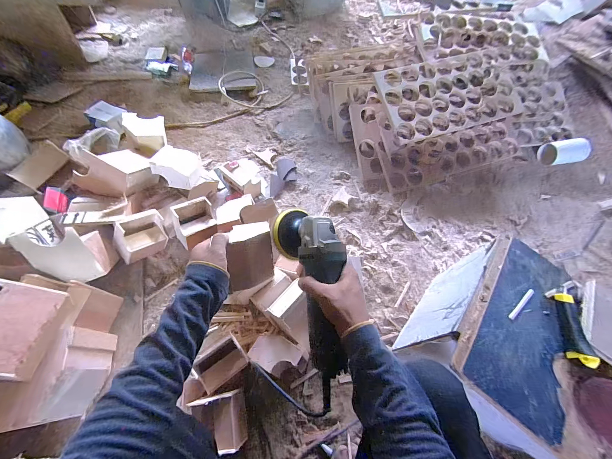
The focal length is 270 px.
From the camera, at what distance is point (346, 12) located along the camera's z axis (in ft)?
4.950

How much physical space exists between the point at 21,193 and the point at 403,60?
141.5cm

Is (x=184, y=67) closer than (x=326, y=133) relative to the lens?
No

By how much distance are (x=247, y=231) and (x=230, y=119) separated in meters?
0.752

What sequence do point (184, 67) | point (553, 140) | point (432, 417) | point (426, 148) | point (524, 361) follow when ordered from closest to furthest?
point (432, 417)
point (524, 361)
point (426, 148)
point (553, 140)
point (184, 67)

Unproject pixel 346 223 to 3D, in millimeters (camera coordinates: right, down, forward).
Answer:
(126, -20, 841)

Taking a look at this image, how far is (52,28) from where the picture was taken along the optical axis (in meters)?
1.016

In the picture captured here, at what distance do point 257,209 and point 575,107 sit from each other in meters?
1.512

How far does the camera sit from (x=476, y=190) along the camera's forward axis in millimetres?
989

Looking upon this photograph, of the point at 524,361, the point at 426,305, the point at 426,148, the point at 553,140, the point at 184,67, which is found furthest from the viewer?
the point at 184,67

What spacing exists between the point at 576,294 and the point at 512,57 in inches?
37.86

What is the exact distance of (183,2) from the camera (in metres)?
1.329

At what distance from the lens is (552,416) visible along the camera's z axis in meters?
0.398

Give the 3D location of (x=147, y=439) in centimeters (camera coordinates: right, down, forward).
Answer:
(-16.6, 22.1, 28.2)

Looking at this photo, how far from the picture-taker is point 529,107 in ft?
3.384

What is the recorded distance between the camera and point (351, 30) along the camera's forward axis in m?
1.450

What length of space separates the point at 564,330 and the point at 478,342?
170 mm

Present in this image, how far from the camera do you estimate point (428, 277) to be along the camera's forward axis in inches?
31.25

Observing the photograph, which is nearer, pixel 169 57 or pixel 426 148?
pixel 426 148

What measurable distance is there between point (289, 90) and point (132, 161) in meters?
0.711

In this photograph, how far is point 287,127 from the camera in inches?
41.22

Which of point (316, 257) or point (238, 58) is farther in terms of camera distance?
point (238, 58)

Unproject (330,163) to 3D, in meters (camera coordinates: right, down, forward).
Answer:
(0.087, -0.240, 0.965)
